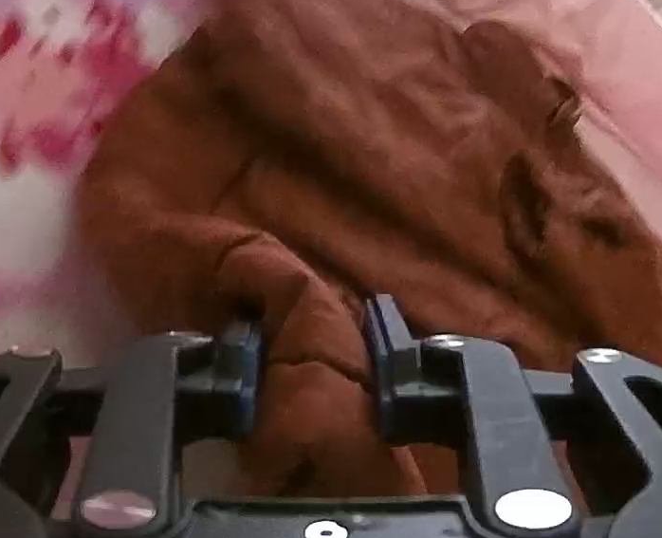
Where along the depth axis is the surface at (170, 472), counting from the camera (mm)? Tell me briefly.

72 millimeters from the camera.

At which pixel can you see a brown garment, and how far away, in mm? Don't guess: give 'None' if it isn't shown.

(391, 104), 399 millimeters

distance from camera to the surface at (179, 149) (mm)? Answer in a sentence.

I'd estimate 282 millimeters.

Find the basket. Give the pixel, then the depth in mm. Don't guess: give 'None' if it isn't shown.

None

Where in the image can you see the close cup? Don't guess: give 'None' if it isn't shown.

None

